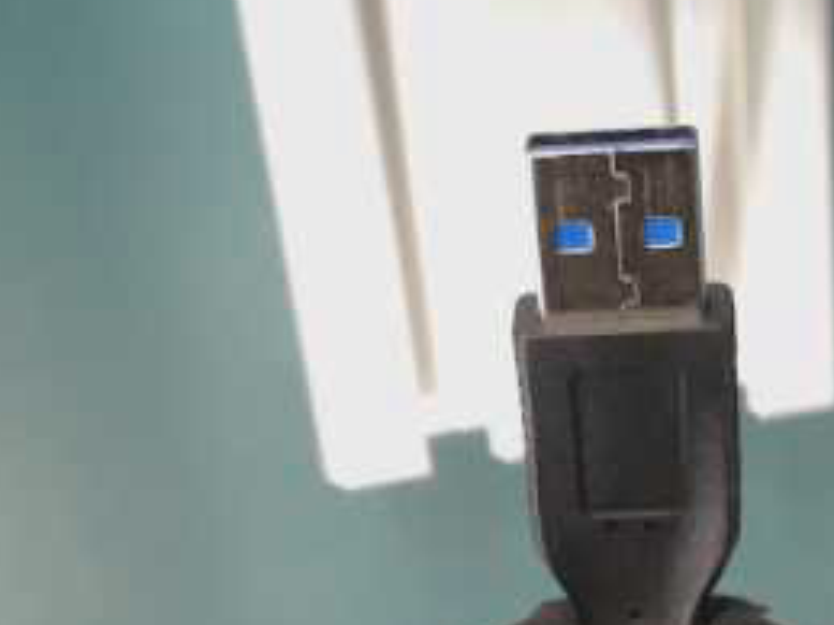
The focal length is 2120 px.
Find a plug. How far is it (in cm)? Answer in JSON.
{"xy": [626, 349], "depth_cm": 15.2}
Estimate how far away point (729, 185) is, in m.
0.23
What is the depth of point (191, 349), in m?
0.24
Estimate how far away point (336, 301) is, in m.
0.23
